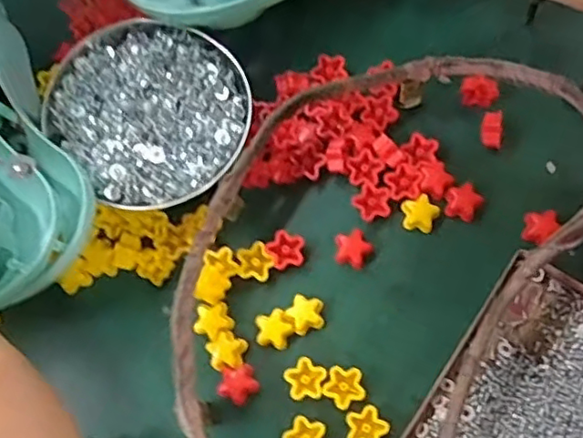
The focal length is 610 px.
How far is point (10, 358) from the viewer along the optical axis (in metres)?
0.209

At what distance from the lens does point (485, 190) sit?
0.416 meters

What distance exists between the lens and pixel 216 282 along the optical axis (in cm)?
41.3

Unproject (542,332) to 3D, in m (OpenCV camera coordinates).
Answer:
(0.167, 0.076, 0.386)

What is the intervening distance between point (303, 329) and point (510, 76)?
21.6 cm

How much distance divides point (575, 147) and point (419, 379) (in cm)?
19.7

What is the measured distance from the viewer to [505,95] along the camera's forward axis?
430mm

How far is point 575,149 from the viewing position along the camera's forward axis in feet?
1.364

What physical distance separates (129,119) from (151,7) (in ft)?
0.244

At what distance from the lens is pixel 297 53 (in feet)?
1.614

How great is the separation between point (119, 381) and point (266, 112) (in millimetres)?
215

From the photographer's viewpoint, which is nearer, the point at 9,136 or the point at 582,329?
the point at 582,329

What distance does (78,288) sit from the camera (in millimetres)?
439

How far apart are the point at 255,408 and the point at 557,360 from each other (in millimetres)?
203

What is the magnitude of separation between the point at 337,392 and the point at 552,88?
0.242 meters

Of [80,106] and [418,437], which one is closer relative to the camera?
[418,437]

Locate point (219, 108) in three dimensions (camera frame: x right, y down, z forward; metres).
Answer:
(-0.048, -0.074, 0.418)

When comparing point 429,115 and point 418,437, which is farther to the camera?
point 429,115

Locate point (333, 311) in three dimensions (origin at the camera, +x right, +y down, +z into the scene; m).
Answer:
(0.029, 0.064, 0.414)

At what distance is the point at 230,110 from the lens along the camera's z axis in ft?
1.369

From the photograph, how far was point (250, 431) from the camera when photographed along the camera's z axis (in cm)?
40.5
